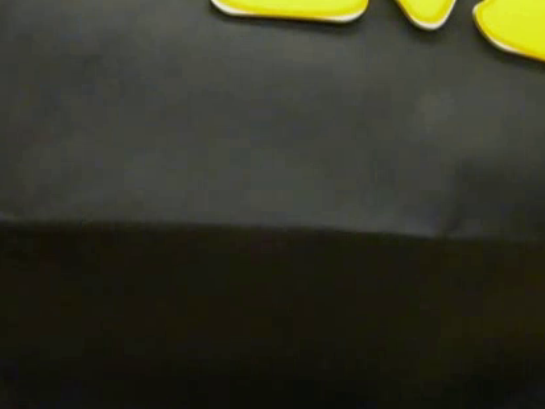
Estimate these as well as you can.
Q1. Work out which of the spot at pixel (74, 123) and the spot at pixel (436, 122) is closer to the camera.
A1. the spot at pixel (74, 123)

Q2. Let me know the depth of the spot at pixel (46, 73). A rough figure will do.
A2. 15 cm

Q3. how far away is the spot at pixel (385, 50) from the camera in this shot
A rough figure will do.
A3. 18 cm

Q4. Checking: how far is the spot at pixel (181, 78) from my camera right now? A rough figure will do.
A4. 16 cm

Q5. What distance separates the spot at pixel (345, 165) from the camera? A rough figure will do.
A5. 18 cm

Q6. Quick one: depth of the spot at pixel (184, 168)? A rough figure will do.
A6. 16 cm

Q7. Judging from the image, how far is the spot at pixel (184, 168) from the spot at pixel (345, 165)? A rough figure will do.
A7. 7 cm

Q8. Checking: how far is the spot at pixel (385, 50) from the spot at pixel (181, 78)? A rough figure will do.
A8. 10 cm

